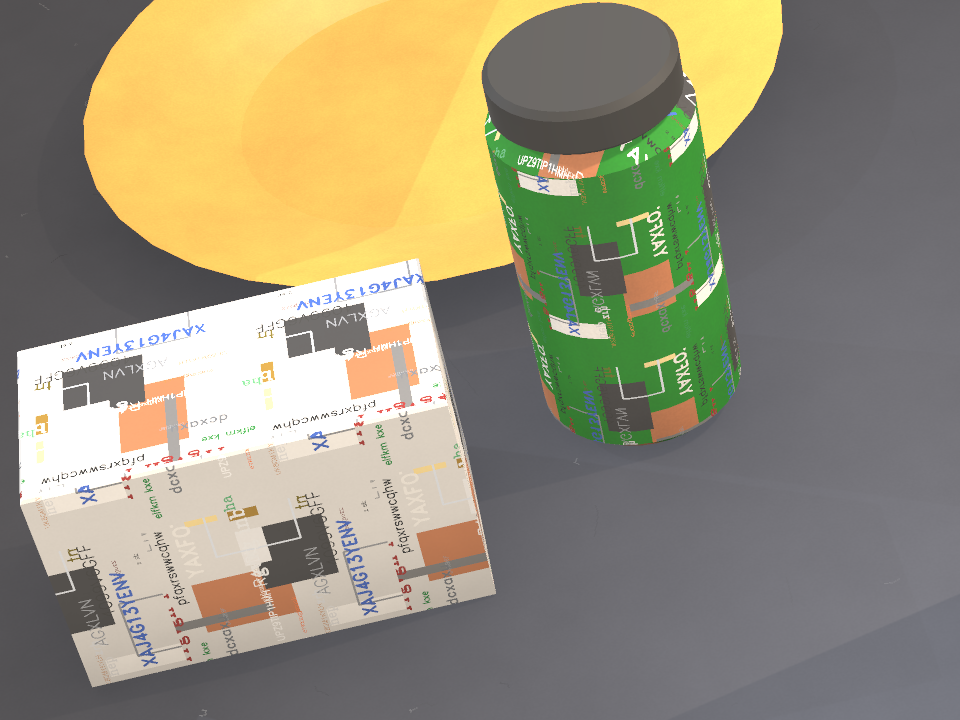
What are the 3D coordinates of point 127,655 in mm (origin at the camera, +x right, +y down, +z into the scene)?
(-102, 85, 840)

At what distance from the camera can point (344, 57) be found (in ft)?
3.492

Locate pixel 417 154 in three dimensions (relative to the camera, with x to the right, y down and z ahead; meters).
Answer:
(-0.022, -0.071, 1.010)

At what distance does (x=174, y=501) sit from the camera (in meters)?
0.806

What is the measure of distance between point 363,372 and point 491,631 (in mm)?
85

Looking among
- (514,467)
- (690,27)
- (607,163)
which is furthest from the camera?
(690,27)

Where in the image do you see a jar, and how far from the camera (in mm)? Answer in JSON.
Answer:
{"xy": [611, 222], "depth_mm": 819}

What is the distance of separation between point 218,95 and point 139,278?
0.094 metres

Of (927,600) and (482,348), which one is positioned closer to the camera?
(927,600)

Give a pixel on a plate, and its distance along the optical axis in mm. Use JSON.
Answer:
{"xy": [348, 126], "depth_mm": 1031}

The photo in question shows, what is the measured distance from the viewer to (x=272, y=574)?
828mm

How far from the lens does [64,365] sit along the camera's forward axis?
0.841 metres

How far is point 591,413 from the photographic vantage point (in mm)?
871

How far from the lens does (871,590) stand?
819 millimetres

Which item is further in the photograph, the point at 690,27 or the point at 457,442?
the point at 690,27

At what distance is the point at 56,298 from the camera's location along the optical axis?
39.09 inches

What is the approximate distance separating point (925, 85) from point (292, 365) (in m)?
0.284

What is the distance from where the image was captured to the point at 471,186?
0.990 meters

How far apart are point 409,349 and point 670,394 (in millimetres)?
90
